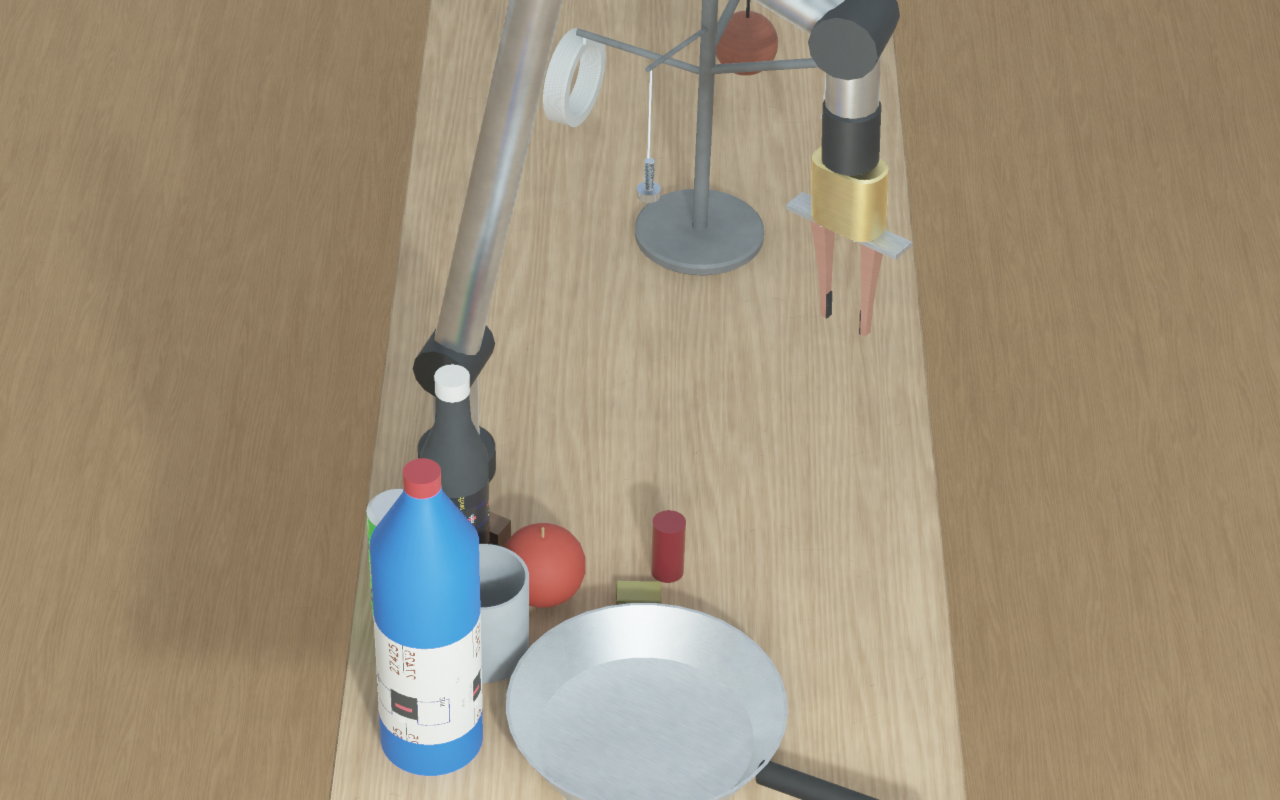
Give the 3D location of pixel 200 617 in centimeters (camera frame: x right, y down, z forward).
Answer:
(-52.7, 26.1, 338.5)

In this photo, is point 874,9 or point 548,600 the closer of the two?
point 874,9

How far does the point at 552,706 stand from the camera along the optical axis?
2.449 metres

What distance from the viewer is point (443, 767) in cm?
238.7

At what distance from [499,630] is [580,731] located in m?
0.111

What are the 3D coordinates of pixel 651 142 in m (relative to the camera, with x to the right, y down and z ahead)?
(0.013, -0.281, 3.082)

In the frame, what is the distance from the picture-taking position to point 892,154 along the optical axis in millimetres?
3076

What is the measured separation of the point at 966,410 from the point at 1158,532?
31.6 centimetres

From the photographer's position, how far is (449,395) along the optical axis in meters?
2.424

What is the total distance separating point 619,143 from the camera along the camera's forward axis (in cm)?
307.9

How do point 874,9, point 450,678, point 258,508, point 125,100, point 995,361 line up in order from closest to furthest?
1. point 874,9
2. point 450,678
3. point 258,508
4. point 995,361
5. point 125,100

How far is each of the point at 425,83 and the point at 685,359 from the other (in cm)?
54.8

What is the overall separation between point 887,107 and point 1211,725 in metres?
0.820

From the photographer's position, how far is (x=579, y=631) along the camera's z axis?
2475 millimetres

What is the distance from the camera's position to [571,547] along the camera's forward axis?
2.513m

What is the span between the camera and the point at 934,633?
2532 millimetres

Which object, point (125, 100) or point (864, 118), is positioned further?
point (125, 100)
